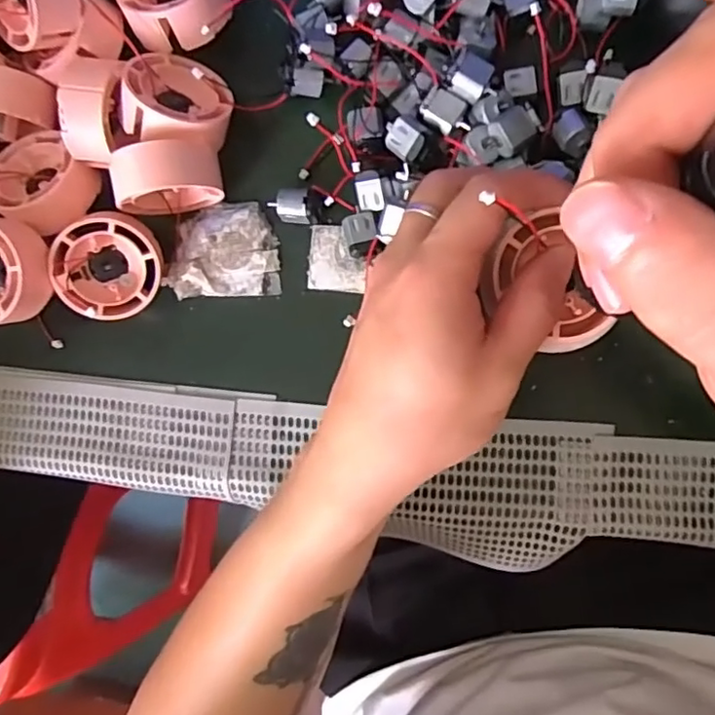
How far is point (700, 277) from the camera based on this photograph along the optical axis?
0.344 feet

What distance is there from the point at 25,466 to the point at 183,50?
0.26 m

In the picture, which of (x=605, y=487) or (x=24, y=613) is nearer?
(x=605, y=487)

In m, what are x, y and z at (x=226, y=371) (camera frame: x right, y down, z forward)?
(-0.075, 0.008, 0.355)

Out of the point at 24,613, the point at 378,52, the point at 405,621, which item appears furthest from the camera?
the point at 24,613

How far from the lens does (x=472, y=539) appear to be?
35.9 cm

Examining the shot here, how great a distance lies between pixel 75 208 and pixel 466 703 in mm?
346

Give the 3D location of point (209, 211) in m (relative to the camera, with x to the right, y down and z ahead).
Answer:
(-0.083, -0.083, 0.350)

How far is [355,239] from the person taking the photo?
32.4cm

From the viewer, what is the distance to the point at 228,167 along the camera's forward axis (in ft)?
1.12

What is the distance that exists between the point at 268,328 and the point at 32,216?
137 mm

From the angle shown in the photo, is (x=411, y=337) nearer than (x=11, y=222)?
Yes

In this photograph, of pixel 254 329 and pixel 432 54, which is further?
pixel 254 329

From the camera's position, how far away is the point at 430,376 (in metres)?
0.21

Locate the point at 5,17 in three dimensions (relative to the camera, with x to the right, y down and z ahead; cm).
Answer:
(-18.1, -17.6, 31.8)

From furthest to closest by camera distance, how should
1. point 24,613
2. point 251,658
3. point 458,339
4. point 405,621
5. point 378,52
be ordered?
point 24,613 > point 405,621 > point 378,52 > point 251,658 > point 458,339

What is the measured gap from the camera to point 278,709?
0.30 m

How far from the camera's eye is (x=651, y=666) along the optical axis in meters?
0.35

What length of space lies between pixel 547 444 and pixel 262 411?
160 mm

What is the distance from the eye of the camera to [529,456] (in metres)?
0.33

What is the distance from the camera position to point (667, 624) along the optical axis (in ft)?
1.32

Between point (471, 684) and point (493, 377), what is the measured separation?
229 mm
